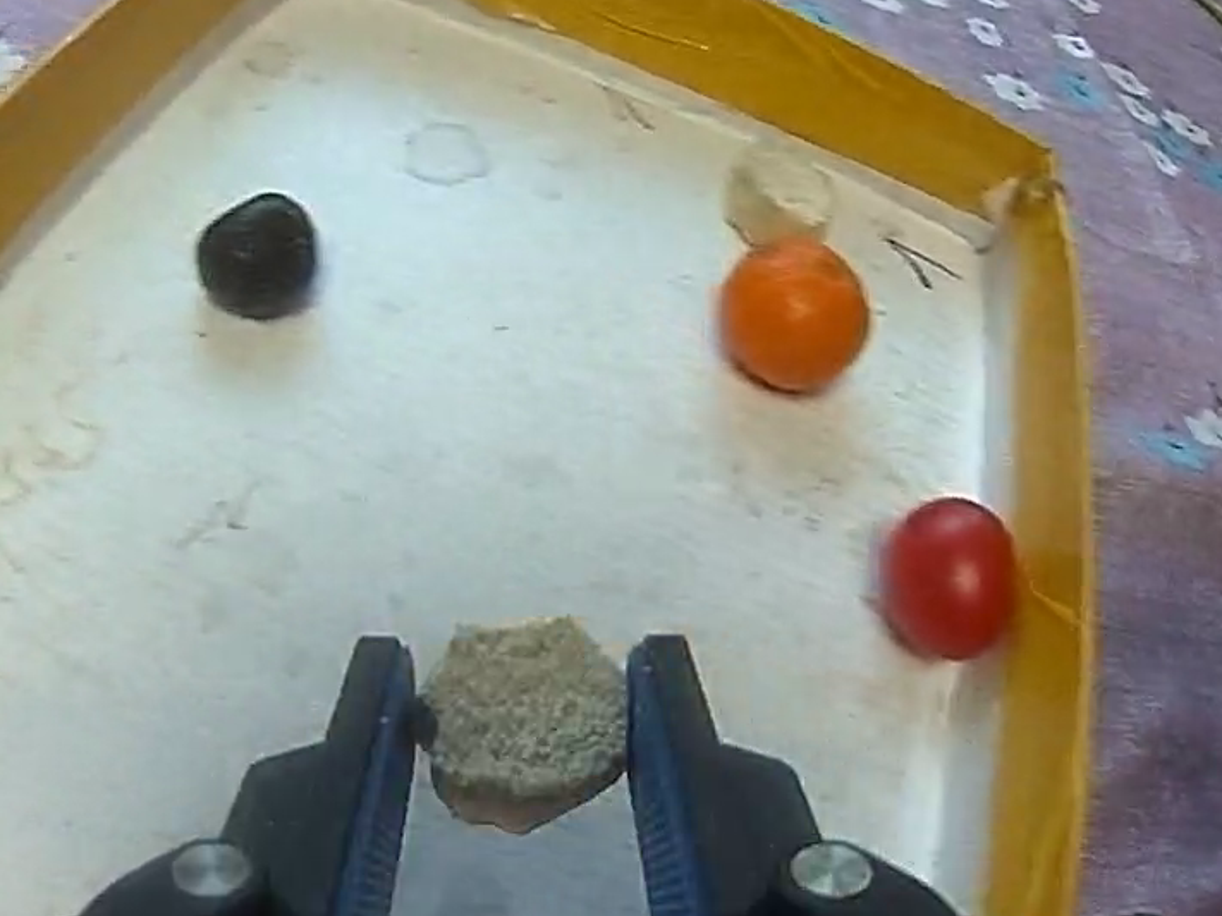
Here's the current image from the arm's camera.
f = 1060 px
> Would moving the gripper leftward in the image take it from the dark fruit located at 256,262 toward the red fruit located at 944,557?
No.
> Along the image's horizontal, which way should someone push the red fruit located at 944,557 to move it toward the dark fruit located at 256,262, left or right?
Left.
